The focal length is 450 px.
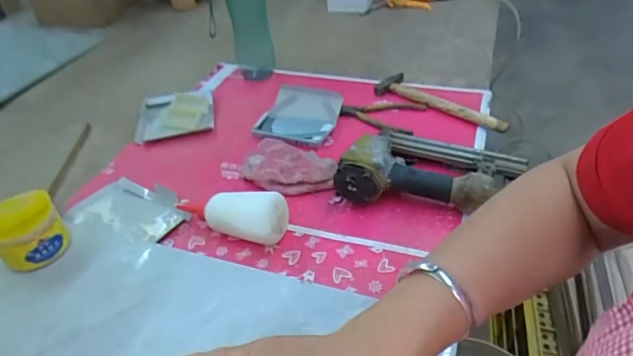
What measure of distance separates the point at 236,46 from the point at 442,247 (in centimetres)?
84.2

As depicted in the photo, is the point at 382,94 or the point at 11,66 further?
the point at 11,66

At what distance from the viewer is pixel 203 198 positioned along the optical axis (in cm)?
67.4

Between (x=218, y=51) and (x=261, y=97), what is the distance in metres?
0.266

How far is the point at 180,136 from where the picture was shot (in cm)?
77.7

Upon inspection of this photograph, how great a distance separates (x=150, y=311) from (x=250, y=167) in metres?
0.256

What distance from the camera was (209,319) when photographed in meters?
0.475

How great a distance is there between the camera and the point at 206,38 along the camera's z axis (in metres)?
1.043

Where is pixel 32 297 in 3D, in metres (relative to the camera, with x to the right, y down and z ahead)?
(-0.319, 0.134, 0.502)

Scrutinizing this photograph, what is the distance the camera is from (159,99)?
83.0 centimetres

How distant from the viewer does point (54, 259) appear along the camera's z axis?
1.766 feet

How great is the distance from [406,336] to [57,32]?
3.732ft

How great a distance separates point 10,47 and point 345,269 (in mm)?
992

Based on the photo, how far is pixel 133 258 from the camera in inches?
21.46

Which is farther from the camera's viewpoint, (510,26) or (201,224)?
(510,26)

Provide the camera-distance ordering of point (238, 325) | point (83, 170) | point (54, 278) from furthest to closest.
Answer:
point (83, 170) → point (54, 278) → point (238, 325)

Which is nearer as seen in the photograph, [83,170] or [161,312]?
[161,312]

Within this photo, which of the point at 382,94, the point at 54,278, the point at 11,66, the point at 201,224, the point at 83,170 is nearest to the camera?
the point at 54,278

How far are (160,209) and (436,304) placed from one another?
17.63 inches

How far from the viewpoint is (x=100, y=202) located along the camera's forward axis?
64.8 centimetres

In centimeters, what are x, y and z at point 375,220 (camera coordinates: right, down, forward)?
(7.7, 5.5, 58.3)

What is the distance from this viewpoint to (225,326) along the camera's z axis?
46.8 cm

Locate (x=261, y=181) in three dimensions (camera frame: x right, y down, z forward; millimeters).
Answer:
(-80, 5, 646)
